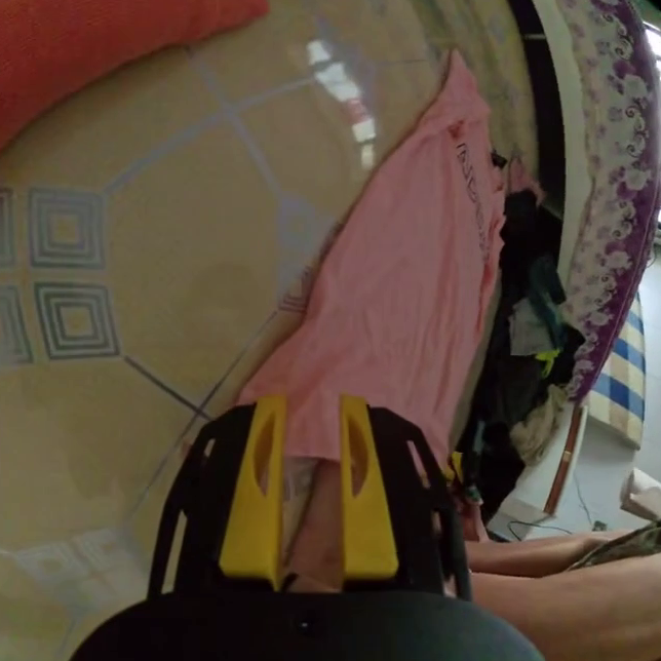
point (566, 375) depth value ... 125.4 centimeters
point (344, 243) observed depth ... 24.0 centimeters
distance camera to point (362, 259) ... 26.6 centimeters
dist point (566, 375) to point (530, 410) ... 35.3 centimeters
Euclidean point (315, 319)–point (344, 243) ... 6.9 centimeters
